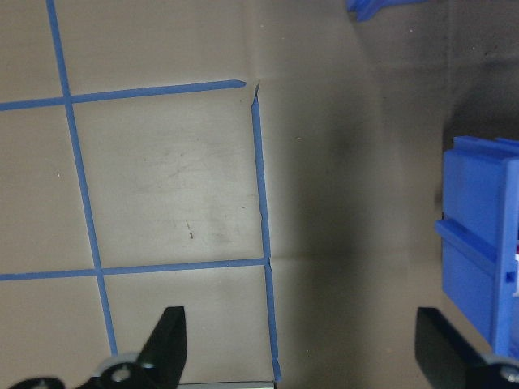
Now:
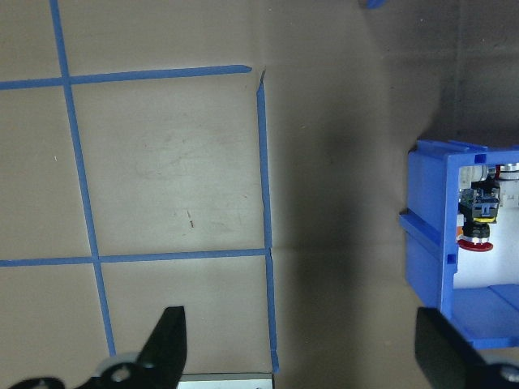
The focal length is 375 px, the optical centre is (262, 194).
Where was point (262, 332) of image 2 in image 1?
[263, 341]
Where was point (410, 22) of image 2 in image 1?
[400, 33]
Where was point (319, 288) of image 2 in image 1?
[318, 296]
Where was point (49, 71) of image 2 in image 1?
[50, 91]
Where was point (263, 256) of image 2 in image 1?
[262, 266]
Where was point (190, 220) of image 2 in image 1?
[190, 231]
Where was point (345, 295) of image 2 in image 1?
[345, 303]
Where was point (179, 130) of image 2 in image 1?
[177, 145]
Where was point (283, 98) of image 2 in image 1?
[277, 111]
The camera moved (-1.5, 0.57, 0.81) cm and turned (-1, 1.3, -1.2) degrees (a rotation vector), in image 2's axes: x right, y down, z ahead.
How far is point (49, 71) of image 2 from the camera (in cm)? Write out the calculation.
Match in image 1: (50, 91)
Lens distortion: small
Corrected for the turn = (50, 91) rotated by (1, -1.3, 1.2) degrees = (40, 78)
Shift in x = 40 - 49 = -9 px, too small to triangulate
Depth by eye ~ 46.2 cm
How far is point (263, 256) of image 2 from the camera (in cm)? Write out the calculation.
Match in image 1: (262, 266)
Lens distortion: small
Corrected for the turn = (262, 266) rotated by (1, -1.3, 1.2) degrees = (252, 259)
Shift in x = 252 - 263 = -11 px
Pixels from centre = 252 - 262 = -10 px
Depth = (focal length * move right - pixels from centre * move ahead) / shift = (375 * (-1.5) - (-10) * 0.81) / (-11) = (-562.5 - (-8.1)) / (-11) = -554.4 / (-11) = 50.4 cm
